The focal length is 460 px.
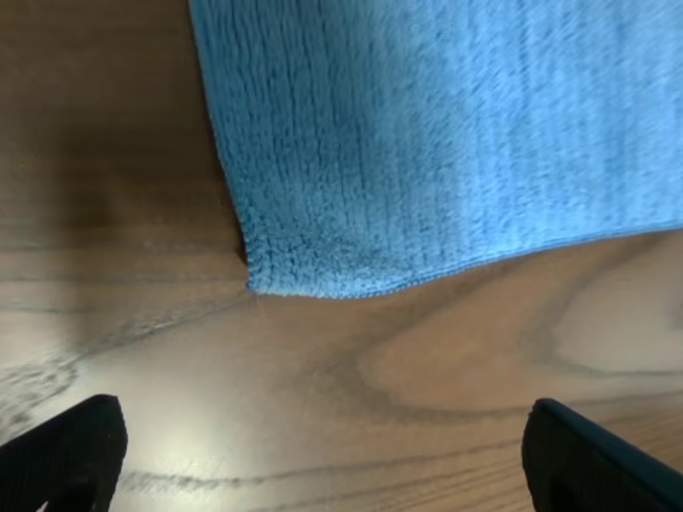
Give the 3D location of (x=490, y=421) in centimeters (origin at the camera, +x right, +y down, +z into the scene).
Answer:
(6.5, 7.3, 20.5)

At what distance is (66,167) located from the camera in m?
0.131

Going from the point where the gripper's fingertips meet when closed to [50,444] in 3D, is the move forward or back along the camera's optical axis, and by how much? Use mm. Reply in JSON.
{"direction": "back", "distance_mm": 26}

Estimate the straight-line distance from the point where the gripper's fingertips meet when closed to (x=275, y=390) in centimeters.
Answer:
7.4

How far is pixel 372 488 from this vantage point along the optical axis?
0.612ft

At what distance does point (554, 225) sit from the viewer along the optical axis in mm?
198

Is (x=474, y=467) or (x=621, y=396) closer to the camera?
(x=474, y=467)

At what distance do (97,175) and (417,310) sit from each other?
0.401ft

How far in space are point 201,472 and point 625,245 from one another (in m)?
0.209

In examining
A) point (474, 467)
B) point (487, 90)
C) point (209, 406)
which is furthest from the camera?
point (474, 467)

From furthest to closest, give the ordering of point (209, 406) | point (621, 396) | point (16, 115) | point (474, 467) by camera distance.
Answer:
1. point (621, 396)
2. point (474, 467)
3. point (209, 406)
4. point (16, 115)

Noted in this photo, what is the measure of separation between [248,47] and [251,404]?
12.0 cm

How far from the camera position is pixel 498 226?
18.8 centimetres

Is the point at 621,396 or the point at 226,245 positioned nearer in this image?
the point at 226,245

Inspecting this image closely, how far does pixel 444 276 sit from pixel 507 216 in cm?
3.5

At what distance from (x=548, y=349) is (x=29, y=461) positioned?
0.203m

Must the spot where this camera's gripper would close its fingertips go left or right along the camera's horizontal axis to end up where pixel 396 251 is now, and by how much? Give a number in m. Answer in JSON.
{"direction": "right", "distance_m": 0.025}

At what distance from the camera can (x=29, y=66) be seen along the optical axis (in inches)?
4.88

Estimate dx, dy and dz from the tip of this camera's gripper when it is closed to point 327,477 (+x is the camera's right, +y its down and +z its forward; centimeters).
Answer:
(0.0, 5.2, 8.3)

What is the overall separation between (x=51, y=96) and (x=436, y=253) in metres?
0.137

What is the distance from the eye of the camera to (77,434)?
76 mm

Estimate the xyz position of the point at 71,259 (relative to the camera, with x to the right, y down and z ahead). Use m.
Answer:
(-0.081, 0.001, 0.135)

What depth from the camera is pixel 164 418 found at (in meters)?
0.152

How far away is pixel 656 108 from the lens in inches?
8.46

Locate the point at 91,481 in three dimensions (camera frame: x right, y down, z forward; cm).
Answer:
(-4.6, 4.1, 8.2)

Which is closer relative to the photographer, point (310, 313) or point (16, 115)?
point (16, 115)

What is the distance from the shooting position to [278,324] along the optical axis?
162 millimetres
